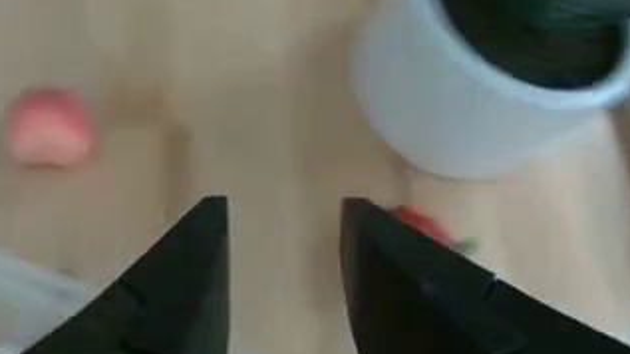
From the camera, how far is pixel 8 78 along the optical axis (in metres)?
0.26

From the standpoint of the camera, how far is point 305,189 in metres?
0.28

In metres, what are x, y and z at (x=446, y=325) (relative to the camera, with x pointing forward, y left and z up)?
(0.073, -0.014, -0.016)

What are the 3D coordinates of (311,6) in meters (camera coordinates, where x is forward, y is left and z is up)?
(0.313, 0.002, 0.083)

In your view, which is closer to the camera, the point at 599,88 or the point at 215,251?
the point at 215,251

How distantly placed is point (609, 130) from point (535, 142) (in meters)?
0.09

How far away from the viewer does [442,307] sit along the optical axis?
0.07 meters

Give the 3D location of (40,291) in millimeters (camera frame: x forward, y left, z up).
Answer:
(187, 81, -34)

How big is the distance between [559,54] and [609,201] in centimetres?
9.5

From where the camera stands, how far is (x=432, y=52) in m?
0.24

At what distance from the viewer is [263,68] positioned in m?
0.29

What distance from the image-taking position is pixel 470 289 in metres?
0.08

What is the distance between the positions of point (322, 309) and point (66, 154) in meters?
0.12

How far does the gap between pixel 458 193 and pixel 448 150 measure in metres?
0.03

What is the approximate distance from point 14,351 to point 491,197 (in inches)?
8.12

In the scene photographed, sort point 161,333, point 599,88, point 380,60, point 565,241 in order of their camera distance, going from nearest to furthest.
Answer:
point 161,333 < point 599,88 < point 380,60 < point 565,241

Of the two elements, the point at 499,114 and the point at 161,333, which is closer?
the point at 161,333

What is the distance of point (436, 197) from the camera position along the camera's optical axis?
0.964 ft

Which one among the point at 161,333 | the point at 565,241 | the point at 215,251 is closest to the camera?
the point at 161,333

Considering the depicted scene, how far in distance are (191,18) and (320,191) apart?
100mm

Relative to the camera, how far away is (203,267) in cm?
7.8

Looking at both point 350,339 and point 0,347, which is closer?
point 0,347

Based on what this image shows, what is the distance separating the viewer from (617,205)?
0.32 m
